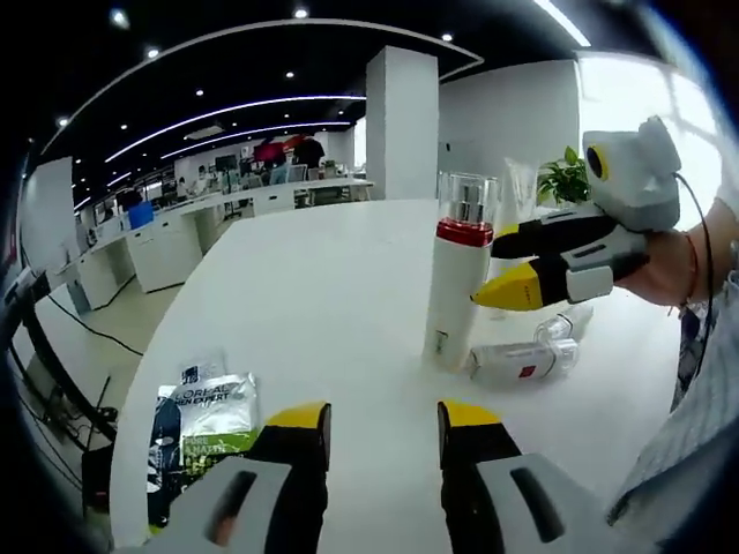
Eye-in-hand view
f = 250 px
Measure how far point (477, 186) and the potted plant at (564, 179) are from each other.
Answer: 99.0 centimeters
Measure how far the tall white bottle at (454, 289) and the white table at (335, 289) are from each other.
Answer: 21.0 centimeters
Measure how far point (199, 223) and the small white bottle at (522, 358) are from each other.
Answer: 296.1 centimeters
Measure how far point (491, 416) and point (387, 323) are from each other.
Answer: 19.3 centimeters
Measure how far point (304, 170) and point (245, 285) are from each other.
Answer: 316.0 centimeters
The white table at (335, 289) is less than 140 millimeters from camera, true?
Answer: no
